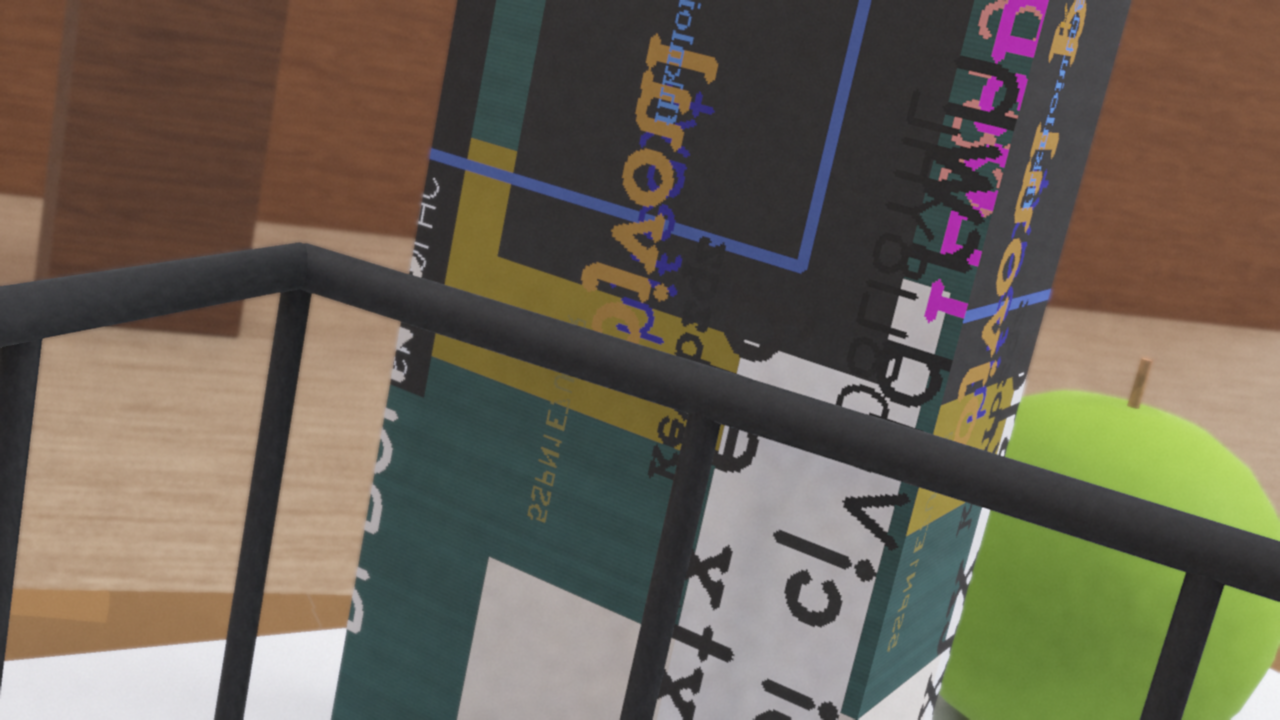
<question>How far is pixel column 1022, row 674 to pixel column 47, row 345?
1) 471cm
2) 244cm
3) 912cm</question>
<answer>2)</answer>
<question>How far from the camera would you say pixel column 23, row 327 is?
1) 10cm
2) 16cm</question>
<answer>2)</answer>
<question>What is the range offset of pixel column 47, row 345 behind pixel column 1022, row 674?
1) 39cm
2) 124cm
3) 222cm
4) 70cm</question>
<answer>3)</answer>
<question>Checking: how far is pixel column 698, row 430 from my camera right now?
1) 41cm
2) 19cm</question>
<answer>2)</answer>
<question>Give me the depth of pixel column 767, row 283.
1) 31cm
2) 21cm</question>
<answer>2)</answer>
<question>what is distance of pixel column 744, row 666 to the camera
1) 22cm
2) 14cm
3) 8cm</question>
<answer>1)</answer>
<question>please estimate depth for pixel column 688, row 149
1) 56cm
2) 35cm
3) 21cm</question>
<answer>3)</answer>
